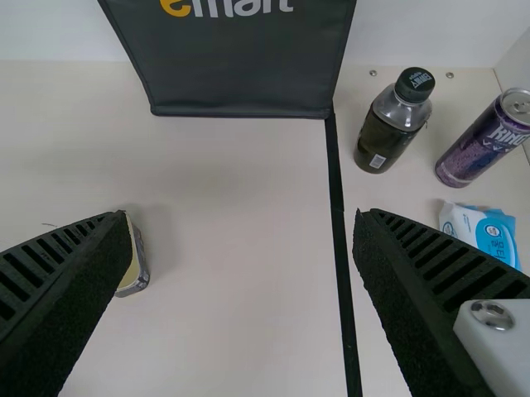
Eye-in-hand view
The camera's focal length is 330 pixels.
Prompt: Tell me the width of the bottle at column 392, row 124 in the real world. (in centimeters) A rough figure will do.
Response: 7 centimeters.

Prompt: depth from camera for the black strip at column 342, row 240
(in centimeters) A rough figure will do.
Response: 46 centimeters.

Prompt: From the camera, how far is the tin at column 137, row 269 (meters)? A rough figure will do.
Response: 0.40 meters.

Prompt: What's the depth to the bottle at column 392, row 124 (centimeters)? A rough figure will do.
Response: 40 centimeters.

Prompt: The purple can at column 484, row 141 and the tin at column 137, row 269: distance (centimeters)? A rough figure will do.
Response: 46 centimeters.

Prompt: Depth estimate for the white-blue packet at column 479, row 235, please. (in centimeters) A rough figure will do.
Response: 42 centimeters.

